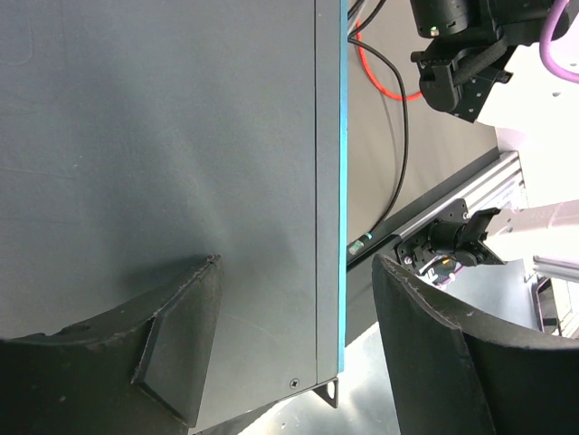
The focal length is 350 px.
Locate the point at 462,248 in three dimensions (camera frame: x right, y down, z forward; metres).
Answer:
(0.271, 0.049, 0.565)

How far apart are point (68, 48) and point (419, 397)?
15.2 cm

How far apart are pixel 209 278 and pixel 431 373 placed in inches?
3.10

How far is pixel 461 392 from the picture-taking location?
0.069m

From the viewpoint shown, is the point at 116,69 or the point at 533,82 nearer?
the point at 116,69

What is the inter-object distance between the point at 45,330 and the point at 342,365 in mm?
146

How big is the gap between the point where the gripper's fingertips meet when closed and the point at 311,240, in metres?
0.032

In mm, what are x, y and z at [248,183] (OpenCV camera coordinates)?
(-20, -15, 157)

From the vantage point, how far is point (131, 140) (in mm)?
130

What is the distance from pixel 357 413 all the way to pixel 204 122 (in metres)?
0.641

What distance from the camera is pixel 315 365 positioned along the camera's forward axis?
0.188 m

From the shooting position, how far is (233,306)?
16.0cm

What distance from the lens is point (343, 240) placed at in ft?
0.629

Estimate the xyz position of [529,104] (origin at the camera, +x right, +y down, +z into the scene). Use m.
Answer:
(0.203, -0.098, 0.302)

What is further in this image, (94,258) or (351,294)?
(351,294)

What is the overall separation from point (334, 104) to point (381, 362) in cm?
58.3

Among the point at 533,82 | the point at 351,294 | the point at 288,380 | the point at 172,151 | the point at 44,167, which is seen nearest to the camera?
the point at 44,167

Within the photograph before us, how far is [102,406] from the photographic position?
0.204 feet

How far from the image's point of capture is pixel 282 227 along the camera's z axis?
0.170 metres

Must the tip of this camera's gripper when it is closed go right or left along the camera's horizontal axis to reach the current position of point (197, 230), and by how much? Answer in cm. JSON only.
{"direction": "left", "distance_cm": 4.1}

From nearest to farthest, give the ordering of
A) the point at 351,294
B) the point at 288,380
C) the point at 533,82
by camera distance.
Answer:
the point at 288,380
the point at 533,82
the point at 351,294

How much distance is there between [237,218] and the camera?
156 mm

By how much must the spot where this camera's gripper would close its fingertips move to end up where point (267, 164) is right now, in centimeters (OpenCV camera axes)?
(-1.3, -4.4, 1.2)

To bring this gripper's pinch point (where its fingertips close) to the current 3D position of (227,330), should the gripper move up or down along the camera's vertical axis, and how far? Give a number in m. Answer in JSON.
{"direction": "down", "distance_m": 0.031}

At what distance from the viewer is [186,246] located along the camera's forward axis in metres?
0.145

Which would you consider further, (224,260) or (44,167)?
(224,260)
